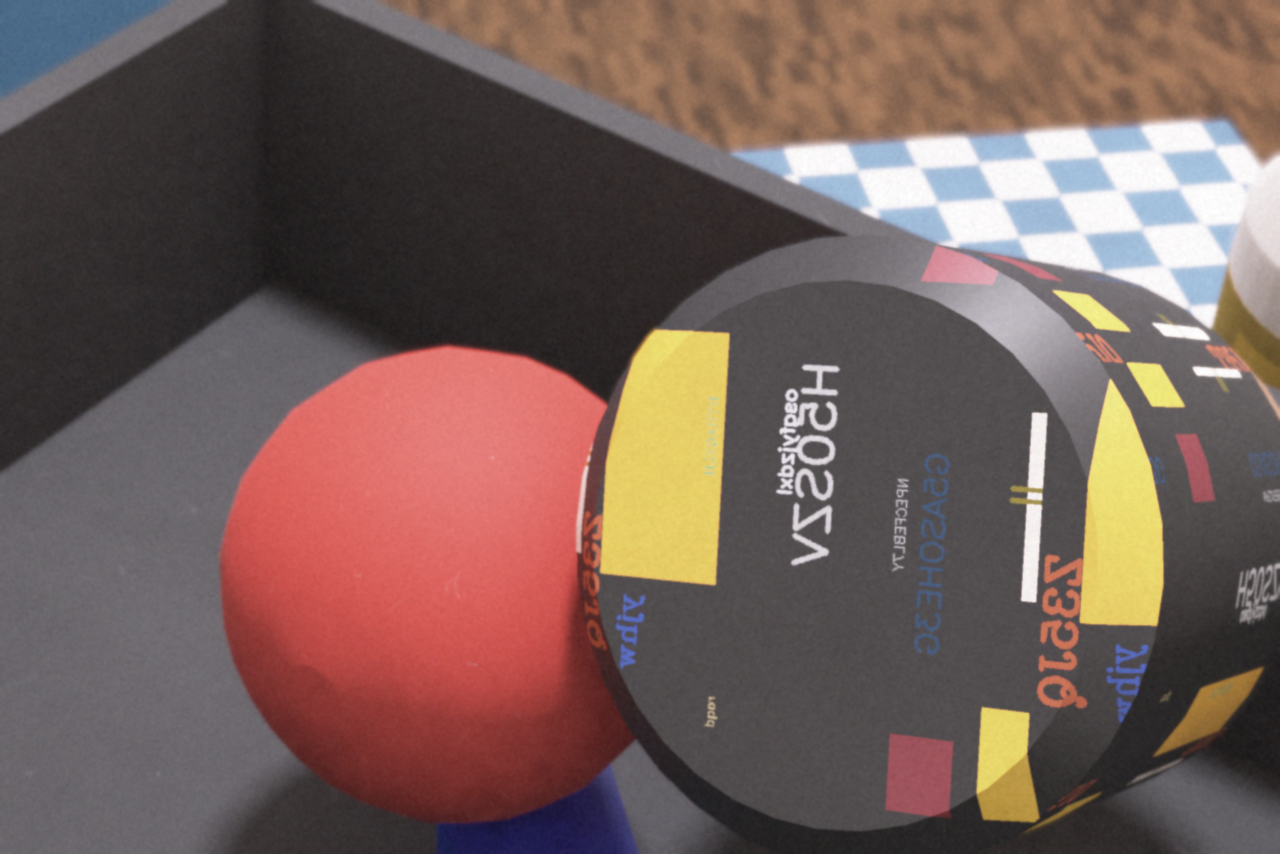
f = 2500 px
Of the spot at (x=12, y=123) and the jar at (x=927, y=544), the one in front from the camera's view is the jar at (x=927, y=544).
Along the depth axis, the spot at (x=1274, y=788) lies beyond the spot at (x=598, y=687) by 87 mm.
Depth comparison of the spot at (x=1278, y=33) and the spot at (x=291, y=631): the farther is the spot at (x=1278, y=33).
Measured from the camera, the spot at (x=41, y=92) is 448 mm away.
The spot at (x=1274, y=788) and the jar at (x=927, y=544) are 159 mm apart.
